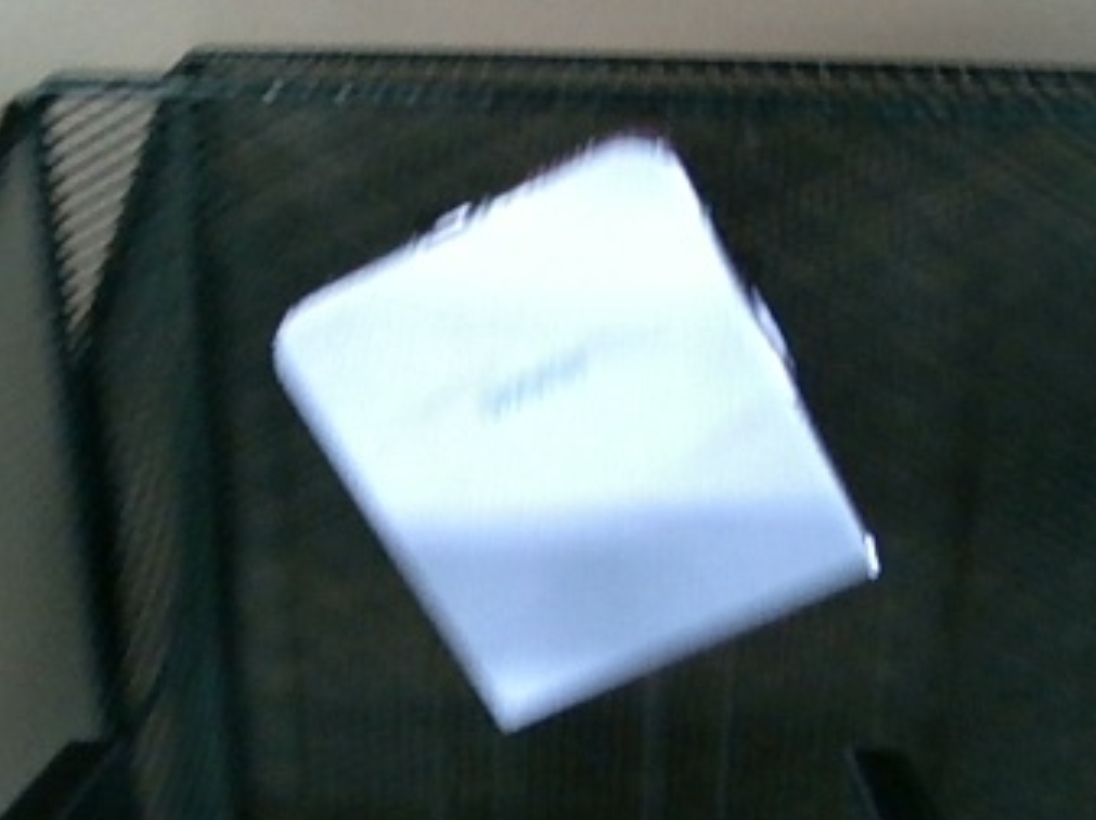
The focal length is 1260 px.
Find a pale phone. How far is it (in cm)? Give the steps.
Position in the image: (567, 427)
Opposite edges: (457, 212), (680, 658)
Span in pixels = sqrt((680 - 457)^2 + (658 - 212)^2) = 499 px
Physical span ≈ 8.6 cm
Depth = focal length * physical span / span in pixels = 1260 * 8.6 / 499 = 21.7 cm
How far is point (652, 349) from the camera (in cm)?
20.5
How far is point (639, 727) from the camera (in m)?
0.321
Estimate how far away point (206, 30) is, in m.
0.282
